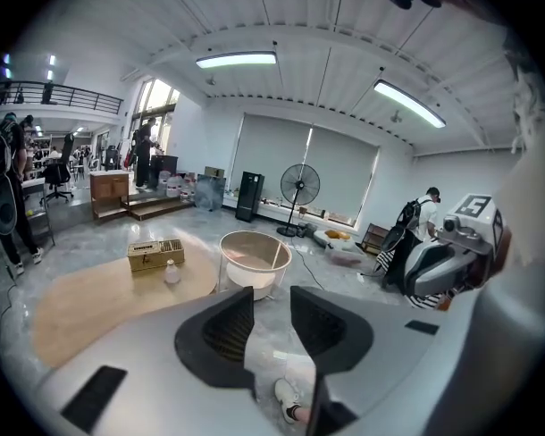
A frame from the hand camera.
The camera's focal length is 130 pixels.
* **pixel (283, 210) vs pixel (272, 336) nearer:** pixel (272, 336)
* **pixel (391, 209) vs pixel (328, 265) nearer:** pixel (328, 265)
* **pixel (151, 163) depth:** 2.99 m
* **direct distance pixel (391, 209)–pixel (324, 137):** 2.74 m
